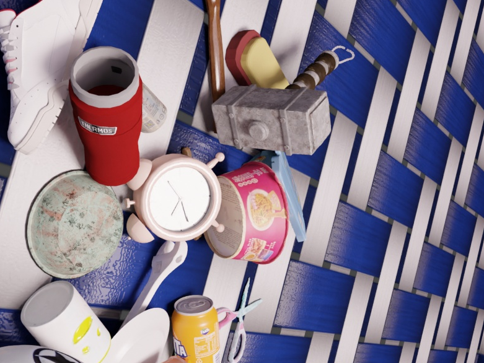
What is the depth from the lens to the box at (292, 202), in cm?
109.4
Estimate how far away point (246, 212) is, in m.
0.913
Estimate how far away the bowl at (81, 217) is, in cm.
79.4
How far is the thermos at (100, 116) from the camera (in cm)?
72.0
